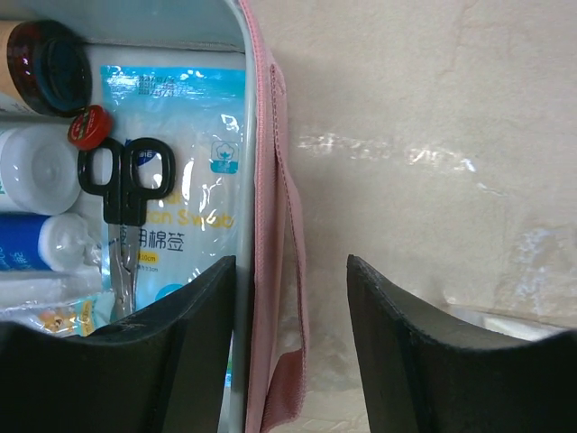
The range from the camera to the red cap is 179 millimeters.
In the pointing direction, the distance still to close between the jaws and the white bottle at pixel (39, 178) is 43 millimeters.
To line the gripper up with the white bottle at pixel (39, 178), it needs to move 123 millimeters to the left.
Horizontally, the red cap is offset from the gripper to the left.
